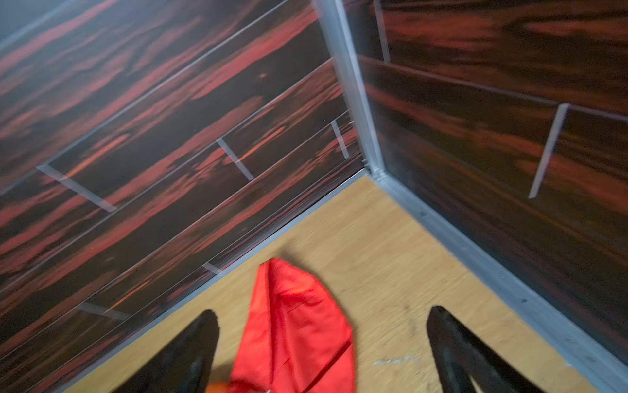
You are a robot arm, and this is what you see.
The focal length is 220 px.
* **the spot at pixel (459, 267) distance from viewpoint:** 0.359 metres
* **the spot at pixel (428, 174) observed depth:** 0.411 metres
* **more distant: the spot at pixel (82, 102) or the spot at pixel (161, 306):** The spot at pixel (161, 306)
* **the spot at pixel (295, 250) camera distance:** 0.519 metres
* **depth to the spot at pixel (198, 61):** 0.352 metres
